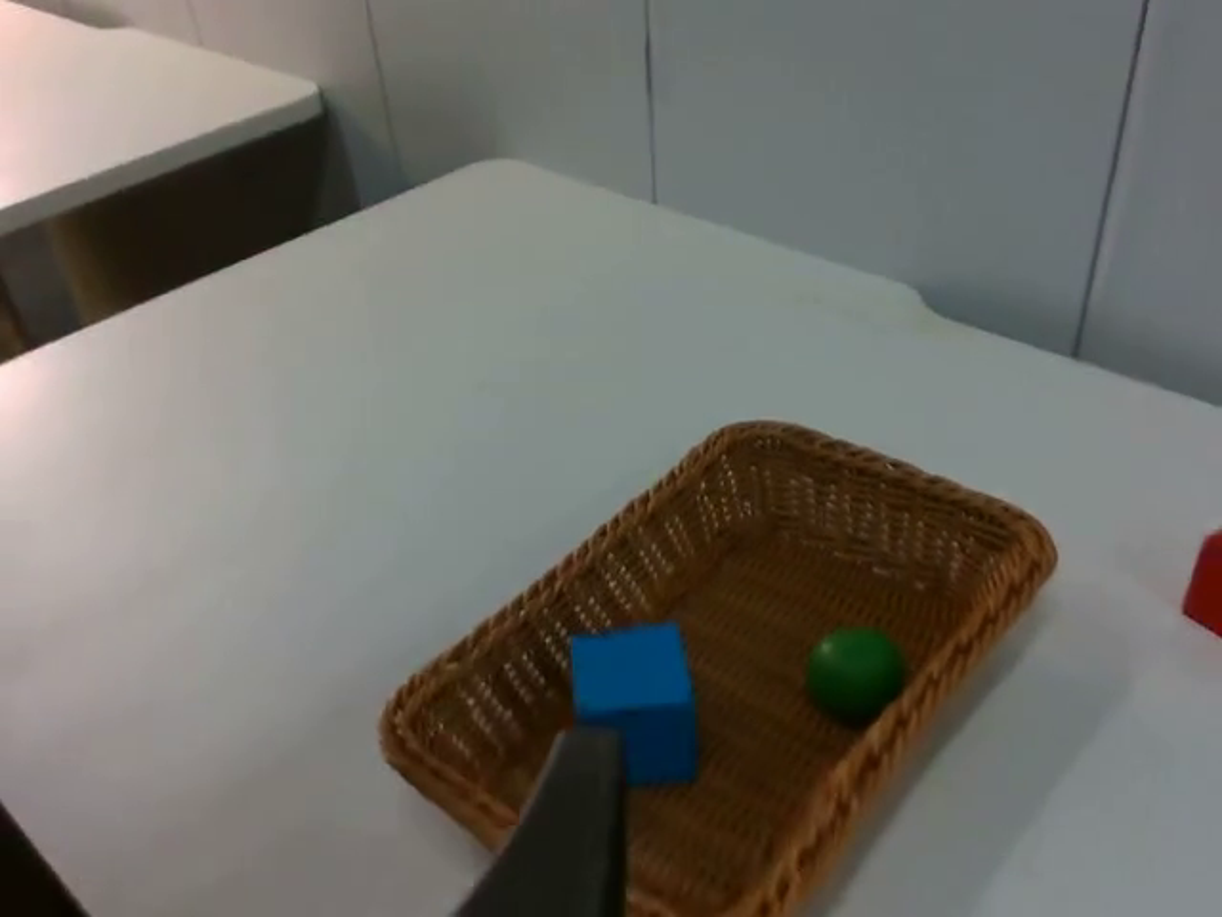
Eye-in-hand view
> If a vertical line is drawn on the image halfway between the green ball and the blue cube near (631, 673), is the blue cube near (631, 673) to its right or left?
left
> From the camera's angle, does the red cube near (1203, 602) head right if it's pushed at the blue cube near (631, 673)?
no
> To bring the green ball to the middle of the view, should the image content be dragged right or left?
left
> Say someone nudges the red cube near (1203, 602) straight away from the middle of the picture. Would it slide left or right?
right
